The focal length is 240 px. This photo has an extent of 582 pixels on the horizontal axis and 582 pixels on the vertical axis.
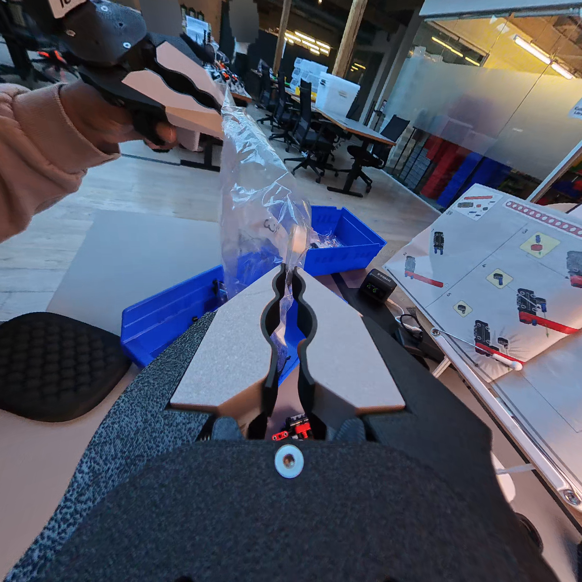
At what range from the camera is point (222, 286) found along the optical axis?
444 mm

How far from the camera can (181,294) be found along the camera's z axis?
38.1 centimetres

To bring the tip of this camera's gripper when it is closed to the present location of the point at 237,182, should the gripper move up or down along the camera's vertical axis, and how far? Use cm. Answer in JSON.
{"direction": "up", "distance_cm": 6.3}

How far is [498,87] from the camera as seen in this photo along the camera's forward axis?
11.097ft

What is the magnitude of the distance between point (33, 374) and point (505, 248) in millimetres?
626

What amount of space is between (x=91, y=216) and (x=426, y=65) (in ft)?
19.208

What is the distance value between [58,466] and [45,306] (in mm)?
1227

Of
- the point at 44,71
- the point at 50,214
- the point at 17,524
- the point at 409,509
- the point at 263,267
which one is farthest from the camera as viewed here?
the point at 44,71

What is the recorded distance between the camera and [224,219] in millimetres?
181

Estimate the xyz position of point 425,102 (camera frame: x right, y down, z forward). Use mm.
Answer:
(2436, -3411, 4414)

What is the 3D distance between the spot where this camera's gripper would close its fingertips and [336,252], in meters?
0.482

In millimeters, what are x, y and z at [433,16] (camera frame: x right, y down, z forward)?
(2516, -4837, 4298)

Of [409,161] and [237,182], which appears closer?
[237,182]

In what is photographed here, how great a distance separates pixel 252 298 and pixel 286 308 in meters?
0.049

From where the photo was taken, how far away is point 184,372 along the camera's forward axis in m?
0.072

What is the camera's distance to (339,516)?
0.043 meters

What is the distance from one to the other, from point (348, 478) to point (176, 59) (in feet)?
1.057

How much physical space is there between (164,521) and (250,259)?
14.8 centimetres

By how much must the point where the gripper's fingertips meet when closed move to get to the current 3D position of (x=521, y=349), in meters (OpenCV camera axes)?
(0.263, 0.082, 0.126)

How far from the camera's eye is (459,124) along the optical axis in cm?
387.5

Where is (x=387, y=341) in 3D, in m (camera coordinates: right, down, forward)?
(0.033, 0.017, 0.084)

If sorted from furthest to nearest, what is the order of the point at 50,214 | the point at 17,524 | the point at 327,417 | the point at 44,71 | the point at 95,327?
the point at 44,71 → the point at 50,214 → the point at 95,327 → the point at 17,524 → the point at 327,417

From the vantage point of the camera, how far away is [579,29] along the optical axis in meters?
2.858

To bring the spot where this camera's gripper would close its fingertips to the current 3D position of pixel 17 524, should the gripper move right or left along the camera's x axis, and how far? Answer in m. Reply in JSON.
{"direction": "left", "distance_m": 0.261}

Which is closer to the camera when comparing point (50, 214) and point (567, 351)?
point (567, 351)

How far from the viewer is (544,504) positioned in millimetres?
380
